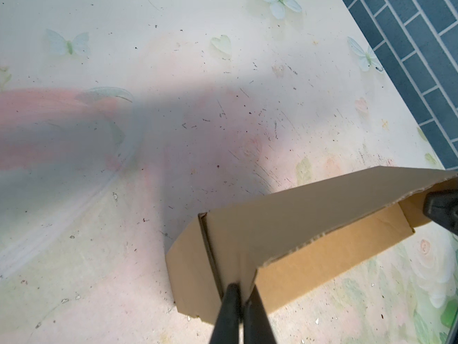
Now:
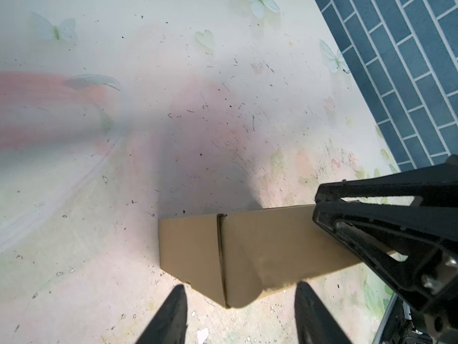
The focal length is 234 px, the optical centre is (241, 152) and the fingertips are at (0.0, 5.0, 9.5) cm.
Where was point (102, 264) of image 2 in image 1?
[110, 289]
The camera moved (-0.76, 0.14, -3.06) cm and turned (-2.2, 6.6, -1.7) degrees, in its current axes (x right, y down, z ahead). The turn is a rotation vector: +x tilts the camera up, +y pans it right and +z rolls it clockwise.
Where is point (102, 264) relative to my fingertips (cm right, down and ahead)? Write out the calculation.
Same point in image 1: (110, 289)
Lens distortion: small
Without the rotation = (110, 289) rotated by (2.2, -6.6, 1.7) degrees = (71, 282)
Shift in x = 71 − 102 = -31 px
Pixels from centre = 71 − 241 = -170 px
Depth = (focal length × move right − pixels from centre × move ahead) / shift = (234 × (-0.76) − (-170) × (-3.06)) / (-31) = (-177.84 − 520.2) / (-31) = -698.04 / (-31) = 22.5 cm
Right of the camera ≈ -13.3 cm
Down from the camera ≈ 9.9 cm
From the fingertips = (right, down, depth) − fingertips = (-13.3, 9.9, 22.5) − (0.0, 5.0, 9.5) = (-13.3, 4.9, 13.0) cm
Between the fingers? no
